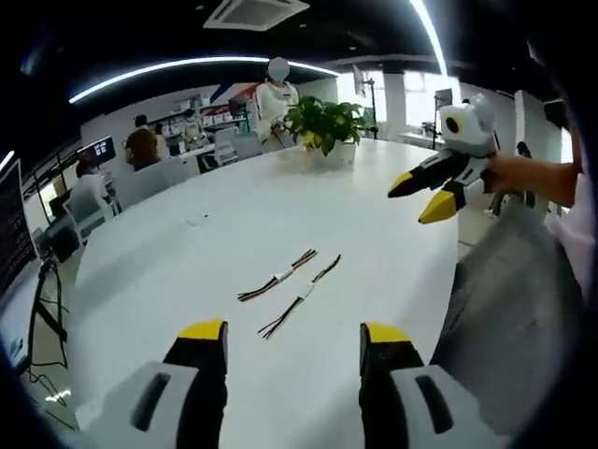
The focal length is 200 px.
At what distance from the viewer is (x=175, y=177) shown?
95.7 centimetres

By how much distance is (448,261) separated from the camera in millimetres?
286

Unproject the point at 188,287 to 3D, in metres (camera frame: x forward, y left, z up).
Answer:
(0.298, 0.192, -0.097)

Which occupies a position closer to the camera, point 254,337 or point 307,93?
point 254,337

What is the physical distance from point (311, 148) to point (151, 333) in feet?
2.732

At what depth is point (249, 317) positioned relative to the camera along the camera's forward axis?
0.246m

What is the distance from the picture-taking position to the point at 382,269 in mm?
298

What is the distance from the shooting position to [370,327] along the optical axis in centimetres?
9.9

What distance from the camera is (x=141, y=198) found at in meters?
0.840

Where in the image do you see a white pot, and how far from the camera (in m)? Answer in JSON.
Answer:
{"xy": [342, 157], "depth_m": 0.759}

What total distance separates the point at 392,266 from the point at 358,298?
3.70 inches

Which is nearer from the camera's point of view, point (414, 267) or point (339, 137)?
point (414, 267)

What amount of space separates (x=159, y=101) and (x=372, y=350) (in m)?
6.552

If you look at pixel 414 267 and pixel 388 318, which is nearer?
pixel 388 318

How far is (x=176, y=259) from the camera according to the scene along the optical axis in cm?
36.7

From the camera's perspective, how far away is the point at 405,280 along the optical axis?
27.1 cm

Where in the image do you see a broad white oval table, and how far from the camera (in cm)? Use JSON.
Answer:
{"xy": [187, 271], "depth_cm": 33.4}

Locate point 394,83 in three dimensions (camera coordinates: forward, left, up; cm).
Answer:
(353.5, -248.1, 381.0)

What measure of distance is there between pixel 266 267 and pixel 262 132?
4.683ft
